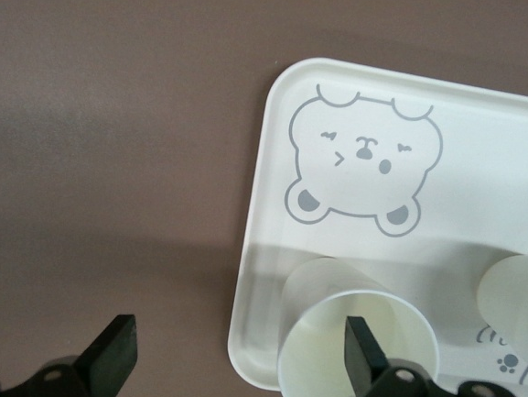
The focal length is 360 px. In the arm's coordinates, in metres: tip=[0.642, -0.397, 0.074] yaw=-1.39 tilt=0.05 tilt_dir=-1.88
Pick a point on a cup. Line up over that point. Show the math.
Cup: at (326, 291)
Going straight down, the gripper lands at: (242, 283)
Offset right in the picture ≈ 0.043 m
Offset up in the picture ≈ 0.016 m (measured parallel to the ground, though from here the point appears below the landing spot)
Picture right, in the arm's axes = (cos(yaw), sin(yaw)) = (cos(-1.39), sin(-1.39)) = (0.180, -0.984)
Picture up, in the arm's axes = (-sin(yaw), cos(yaw)) = (0.984, 0.180)
Move = offset right × picture right + offset up × picture up = 0.043 × (0.180, -0.984) + 0.016 × (0.984, 0.180) = (0.023, -0.039) m
Goal = tip + move = (0.642, -0.397) + (0.023, -0.039) = (0.665, -0.436) m
Length of the move = √(0.023² + (-0.039)²) = 0.045 m
Lined up to begin with (within 0.02 m)? 0.045 ≥ 0.02, so no
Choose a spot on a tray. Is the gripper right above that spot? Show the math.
Tray: at (415, 179)
Going straight down, the gripper lands at: (242, 283)
Offset right in the picture ≈ 0.119 m
Offset up in the picture ≈ 0.066 m
Picture right, in the arm's axes = (cos(yaw), sin(yaw)) = (cos(-1.39), sin(-1.39)) = (0.180, -0.984)
Picture up, in the arm's axes = (-sin(yaw), cos(yaw)) = (0.984, 0.180)
Move = offset right × picture right + offset up × picture up = 0.119 × (0.180, -0.984) + 0.066 × (0.984, 0.180) = (0.086, -0.105) m
Goal = tip + move = (0.642, -0.397) + (0.086, -0.105) = (0.728, -0.502) m
Length of the move = √(0.086² + (-0.105)²) = 0.136 m
Lined up (within 0.02 m)? 0.136 ≥ 0.02, so no
